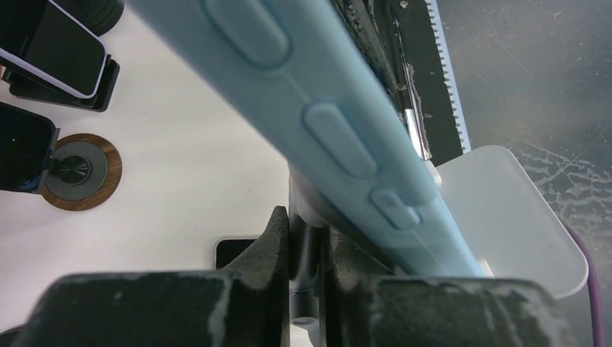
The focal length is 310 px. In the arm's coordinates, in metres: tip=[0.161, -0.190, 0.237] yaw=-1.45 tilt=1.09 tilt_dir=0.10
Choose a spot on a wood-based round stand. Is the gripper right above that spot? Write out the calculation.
Wood-based round stand: at (62, 202)
Where the gripper would land: (306, 213)
Error right in the picture ≈ -0.277 m
Error up in the picture ≈ 0.033 m
Picture right, in the arm's axes = (cos(yaw), sin(yaw)) = (cos(-1.45), sin(-1.45)) = (0.121, -0.993)
Picture up, in the arm's axes = (-sin(yaw), cos(yaw)) = (0.993, 0.121)
Move = error right × picture right + error up × picture up = -0.277 × (0.121, -0.993) + 0.033 × (0.993, 0.121) = (-0.001, 0.279) m
Target = tip + move = (0.161, -0.190) + (-0.001, 0.279) = (0.160, 0.089) m
Length of the move = √((-0.001)² + 0.279²) = 0.279 m
Lined up (within 0.02 m)? 0.279 ≥ 0.02, so no
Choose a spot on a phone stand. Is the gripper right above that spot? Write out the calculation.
Phone stand: at (26, 92)
Where the gripper would land: (306, 213)
Error right in the picture ≈ -0.336 m
Error up in the picture ≈ 0.168 m
Picture right, in the arm's axes = (cos(yaw), sin(yaw)) = (cos(-1.45), sin(-1.45)) = (0.121, -0.993)
Picture up, in the arm's axes = (-sin(yaw), cos(yaw)) = (0.993, 0.121)
Move = error right × picture right + error up × picture up = -0.336 × (0.121, -0.993) + 0.168 × (0.993, 0.121) = (0.126, 0.354) m
Target = tip + move = (0.161, -0.190) + (0.126, 0.354) = (0.287, 0.164) m
Length of the move = √(0.126² + 0.354²) = 0.376 m
Lined up (within 0.02 m)? 0.376 ≥ 0.02, so no
